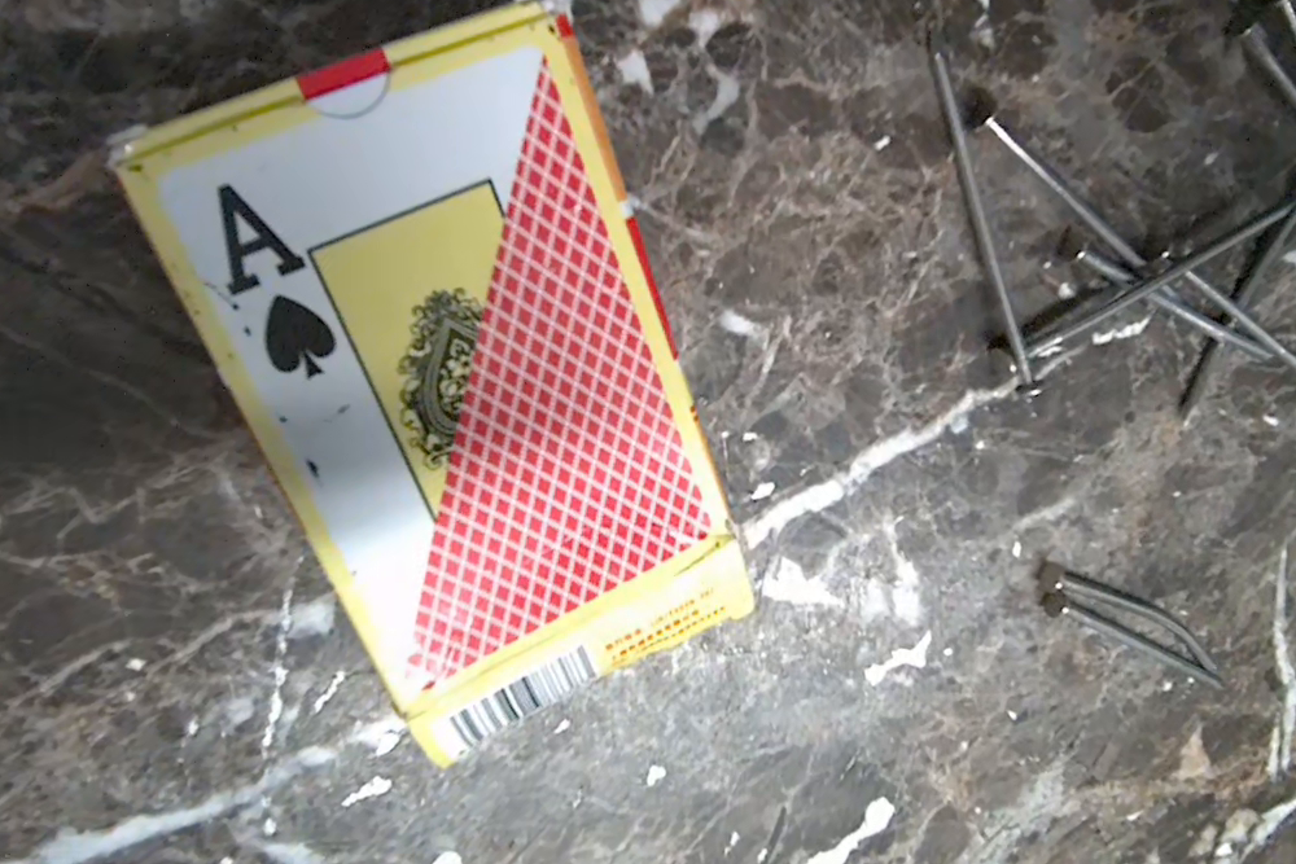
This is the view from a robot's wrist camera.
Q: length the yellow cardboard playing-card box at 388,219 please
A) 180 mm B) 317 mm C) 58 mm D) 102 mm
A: D
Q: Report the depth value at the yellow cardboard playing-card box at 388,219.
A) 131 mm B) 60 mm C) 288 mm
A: A
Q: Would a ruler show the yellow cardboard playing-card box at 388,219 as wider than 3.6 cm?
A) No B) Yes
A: B
